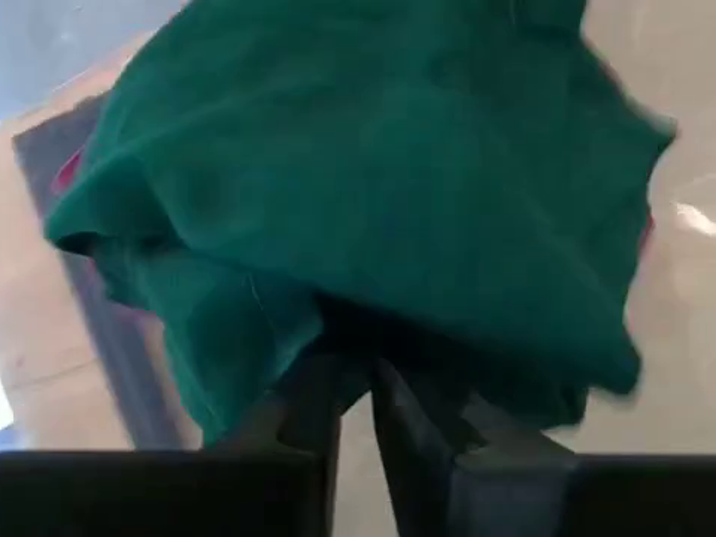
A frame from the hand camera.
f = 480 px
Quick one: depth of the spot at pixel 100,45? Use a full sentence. The spot at pixel 100,45 sits 270 millimeters from the camera.
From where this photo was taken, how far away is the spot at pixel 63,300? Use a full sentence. The depth of the spot at pixel 63,300 is 292 millimeters.
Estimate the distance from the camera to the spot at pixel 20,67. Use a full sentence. The camera sees the spot at pixel 20,67 at a depth of 284 millimeters.
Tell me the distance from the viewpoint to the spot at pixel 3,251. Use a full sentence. The distance from the camera to the spot at pixel 3,251 is 303 millimeters.
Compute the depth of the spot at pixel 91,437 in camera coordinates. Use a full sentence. By my estimate, the spot at pixel 91,437 is 297 millimeters from the camera.
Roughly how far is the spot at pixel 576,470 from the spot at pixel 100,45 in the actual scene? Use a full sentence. The distance separating the spot at pixel 576,470 and the spot at pixel 100,45 is roughly 321 millimeters.
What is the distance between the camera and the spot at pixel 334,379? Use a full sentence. The estimated depth of the spot at pixel 334,379 from the camera is 81 millimeters.
